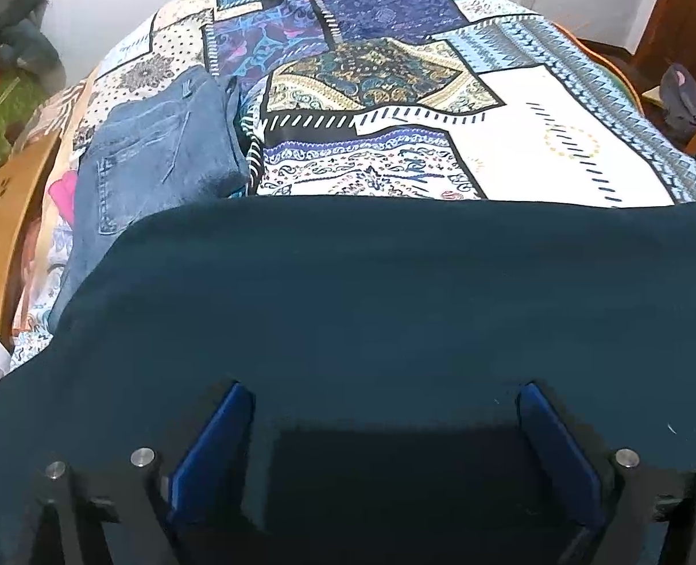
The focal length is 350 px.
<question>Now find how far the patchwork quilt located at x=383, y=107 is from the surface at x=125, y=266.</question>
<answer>roughly 24.9 cm</answer>
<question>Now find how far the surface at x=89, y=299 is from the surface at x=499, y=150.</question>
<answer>roughly 32.7 cm</answer>
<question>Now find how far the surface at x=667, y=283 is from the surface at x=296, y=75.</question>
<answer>roughly 36.3 cm</answer>
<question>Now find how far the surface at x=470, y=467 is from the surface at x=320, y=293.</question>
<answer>roughly 9.1 cm</answer>
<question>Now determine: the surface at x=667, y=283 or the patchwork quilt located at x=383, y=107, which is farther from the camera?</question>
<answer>the patchwork quilt located at x=383, y=107</answer>
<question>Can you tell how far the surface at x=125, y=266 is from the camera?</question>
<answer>roughly 17.8 cm</answer>
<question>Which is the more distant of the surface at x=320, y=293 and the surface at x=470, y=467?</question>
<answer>the surface at x=320, y=293</answer>
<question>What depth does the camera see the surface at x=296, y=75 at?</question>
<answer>roughly 31.6 cm</answer>
